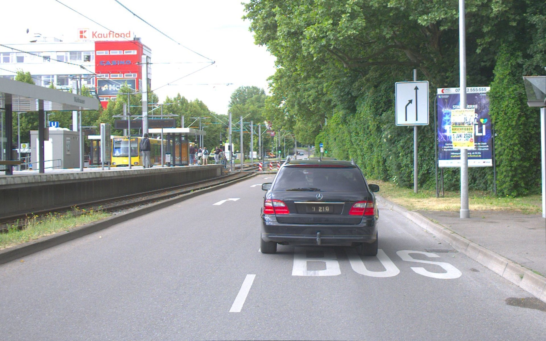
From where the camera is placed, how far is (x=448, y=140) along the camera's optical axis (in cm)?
3279

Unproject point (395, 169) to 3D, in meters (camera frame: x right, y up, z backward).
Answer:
(6.18, -0.13, -48.26)

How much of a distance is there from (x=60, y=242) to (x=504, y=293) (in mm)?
7604

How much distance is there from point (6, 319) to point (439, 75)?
104 ft

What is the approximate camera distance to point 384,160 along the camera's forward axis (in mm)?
48601

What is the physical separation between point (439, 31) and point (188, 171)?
26871 millimetres

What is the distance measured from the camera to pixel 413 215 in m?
24.6

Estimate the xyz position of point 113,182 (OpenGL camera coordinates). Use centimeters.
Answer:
(-647, -64, -4007)

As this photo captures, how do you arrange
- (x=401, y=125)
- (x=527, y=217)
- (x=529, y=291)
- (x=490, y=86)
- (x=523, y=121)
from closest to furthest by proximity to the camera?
1. (x=529, y=291)
2. (x=527, y=217)
3. (x=523, y=121)
4. (x=490, y=86)
5. (x=401, y=125)

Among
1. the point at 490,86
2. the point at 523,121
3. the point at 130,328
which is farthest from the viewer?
the point at 490,86

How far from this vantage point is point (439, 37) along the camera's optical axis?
36283 millimetres

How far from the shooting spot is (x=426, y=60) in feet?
129

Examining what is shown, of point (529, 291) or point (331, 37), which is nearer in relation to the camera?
point (529, 291)

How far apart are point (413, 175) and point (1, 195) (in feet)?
60.1

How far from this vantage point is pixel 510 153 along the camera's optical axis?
3218 centimetres

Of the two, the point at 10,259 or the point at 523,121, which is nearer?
the point at 10,259

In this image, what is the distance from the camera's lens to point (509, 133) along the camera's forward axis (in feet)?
105

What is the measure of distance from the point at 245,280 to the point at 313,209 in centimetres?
186

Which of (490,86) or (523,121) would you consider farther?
(490,86)

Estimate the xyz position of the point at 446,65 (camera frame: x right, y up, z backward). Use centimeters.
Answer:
(679, 392, -3780)

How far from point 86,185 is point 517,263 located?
25.2m

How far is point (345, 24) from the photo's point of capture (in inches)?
1314

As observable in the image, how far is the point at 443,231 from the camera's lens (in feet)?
62.5
